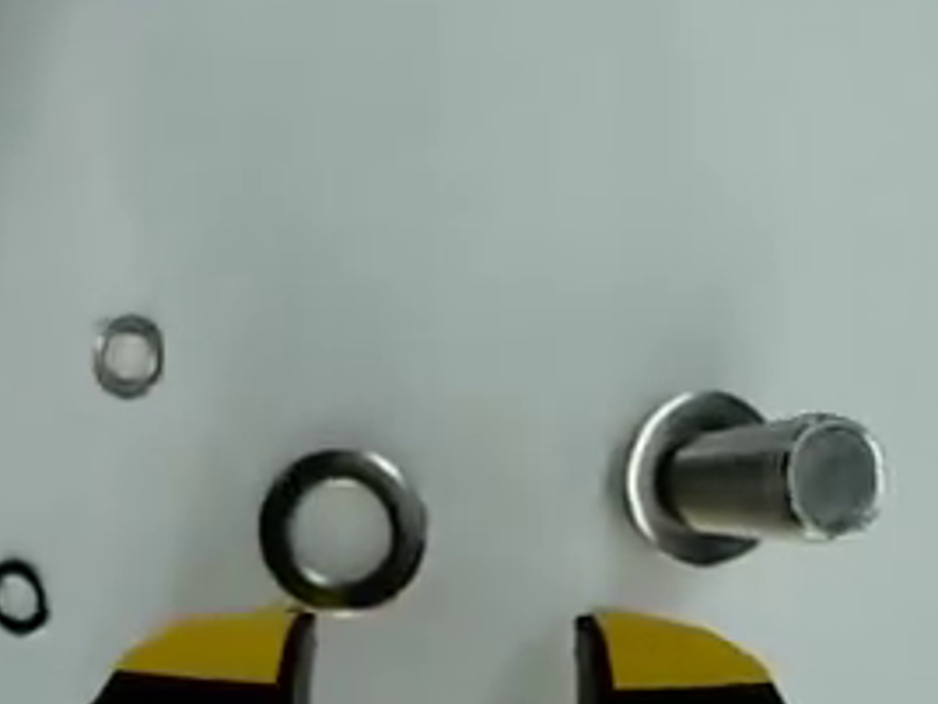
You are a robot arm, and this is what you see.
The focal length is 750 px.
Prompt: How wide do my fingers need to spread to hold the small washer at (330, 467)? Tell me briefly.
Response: The breadth of the small washer at (330, 467) is about 3.5 cm.

